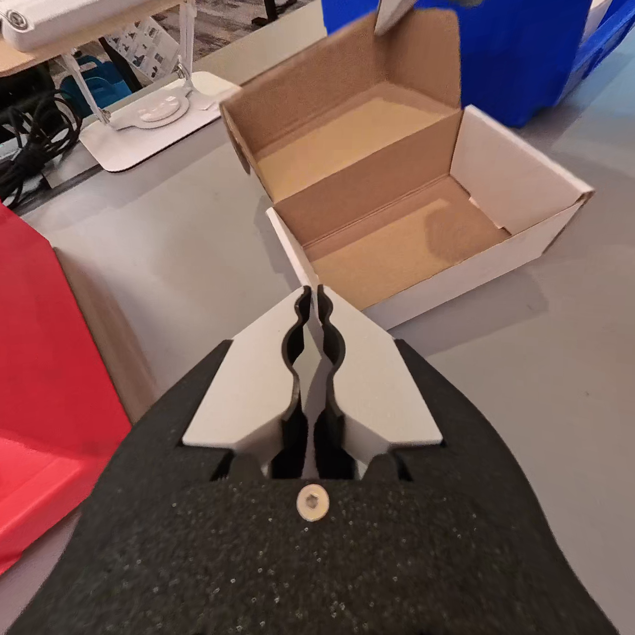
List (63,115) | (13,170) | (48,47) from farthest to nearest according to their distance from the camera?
(63,115)
(13,170)
(48,47)

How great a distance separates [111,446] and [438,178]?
0.973 ft

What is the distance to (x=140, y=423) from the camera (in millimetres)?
68

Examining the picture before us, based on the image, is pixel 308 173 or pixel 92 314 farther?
pixel 92 314

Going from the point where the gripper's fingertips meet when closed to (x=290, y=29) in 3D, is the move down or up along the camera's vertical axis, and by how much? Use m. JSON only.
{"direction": "up", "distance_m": 0.515}

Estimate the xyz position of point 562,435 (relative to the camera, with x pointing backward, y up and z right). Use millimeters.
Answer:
(-148, -66, 136)

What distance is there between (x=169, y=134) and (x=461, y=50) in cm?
35.3

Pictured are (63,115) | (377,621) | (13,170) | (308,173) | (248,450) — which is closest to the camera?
(377,621)

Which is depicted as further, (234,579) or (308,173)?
(308,173)

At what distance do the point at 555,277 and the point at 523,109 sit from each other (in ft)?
0.606

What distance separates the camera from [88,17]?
0.233 meters

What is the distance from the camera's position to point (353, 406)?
0.238 feet

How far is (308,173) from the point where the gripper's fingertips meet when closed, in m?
0.112

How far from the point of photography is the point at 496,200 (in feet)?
0.630

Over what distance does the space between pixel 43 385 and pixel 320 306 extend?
0.463 feet

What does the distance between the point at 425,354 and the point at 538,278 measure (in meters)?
0.104

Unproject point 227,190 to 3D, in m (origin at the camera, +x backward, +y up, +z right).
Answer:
(-0.293, 0.140, -0.099)

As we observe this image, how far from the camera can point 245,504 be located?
0.161 ft

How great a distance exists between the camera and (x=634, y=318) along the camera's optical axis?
0.563 feet

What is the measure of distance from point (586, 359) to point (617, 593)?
11.2 cm

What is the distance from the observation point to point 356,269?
0.215 m

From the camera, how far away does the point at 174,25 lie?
264.8 centimetres

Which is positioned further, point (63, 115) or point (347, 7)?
point (63, 115)

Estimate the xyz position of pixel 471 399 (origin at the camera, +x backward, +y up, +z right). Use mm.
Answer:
(-163, -50, 94)

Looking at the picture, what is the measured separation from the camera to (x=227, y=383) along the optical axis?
79mm

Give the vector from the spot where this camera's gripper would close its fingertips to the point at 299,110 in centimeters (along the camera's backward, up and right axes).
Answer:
(-7.3, 16.1, -1.6)

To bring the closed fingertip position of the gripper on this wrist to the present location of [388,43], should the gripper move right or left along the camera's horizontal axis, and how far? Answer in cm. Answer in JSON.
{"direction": "right", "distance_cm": 5.5}
